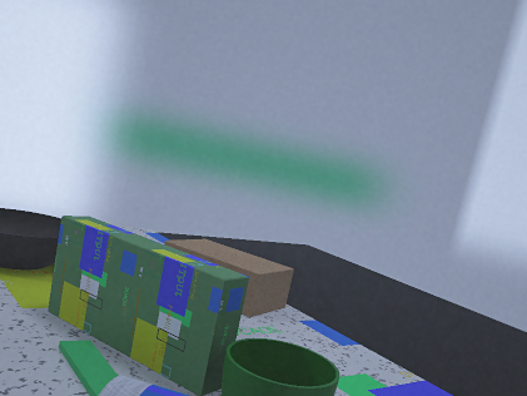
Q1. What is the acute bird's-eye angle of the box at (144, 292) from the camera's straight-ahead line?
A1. 56 degrees.

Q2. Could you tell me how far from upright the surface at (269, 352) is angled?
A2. 3 degrees.

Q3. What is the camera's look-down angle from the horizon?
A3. 5 degrees.

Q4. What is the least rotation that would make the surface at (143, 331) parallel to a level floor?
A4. 90 degrees.

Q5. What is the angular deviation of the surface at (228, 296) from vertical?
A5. 1 degree.

